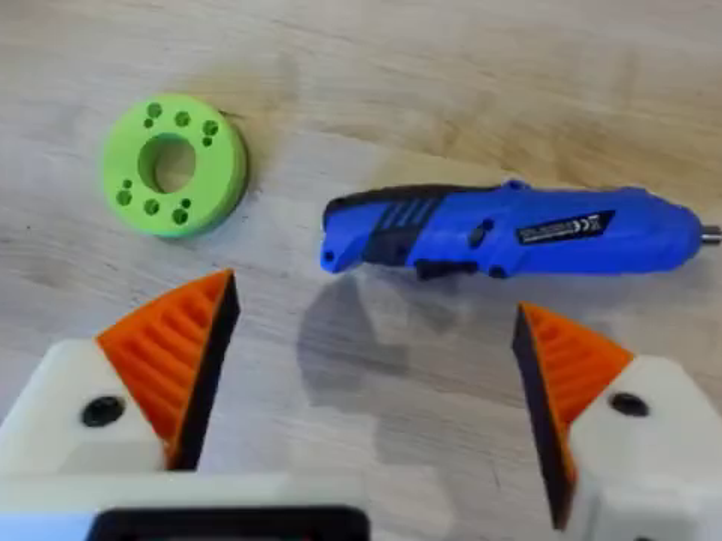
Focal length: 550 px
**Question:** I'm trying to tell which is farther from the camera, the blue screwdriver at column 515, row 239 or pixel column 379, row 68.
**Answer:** pixel column 379, row 68

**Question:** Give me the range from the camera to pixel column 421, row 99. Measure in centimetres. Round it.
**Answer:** 34 cm

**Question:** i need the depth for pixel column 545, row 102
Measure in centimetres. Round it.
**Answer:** 33 cm

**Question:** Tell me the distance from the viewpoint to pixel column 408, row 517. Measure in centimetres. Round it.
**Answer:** 33 cm

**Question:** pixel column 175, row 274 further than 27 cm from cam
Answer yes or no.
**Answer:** yes

